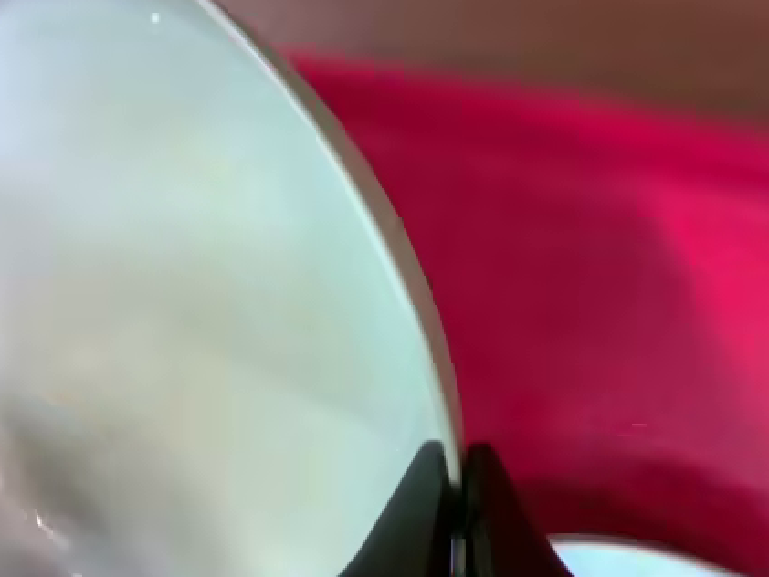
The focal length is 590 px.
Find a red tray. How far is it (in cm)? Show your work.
Position in the image: (744, 305)
Opposite edges: (627, 535), (701, 125)
Size in pixels = √((701 − 627)² + (535 − 125)²) = 417 px
True size ≈ 12.2 cm
Distance from the camera = focal length × true size ÷ size in pixels = 590 × 12.2 ÷ 417 = 17.3 cm
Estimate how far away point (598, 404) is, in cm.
17.4
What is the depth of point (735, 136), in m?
0.164
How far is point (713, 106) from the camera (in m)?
0.166
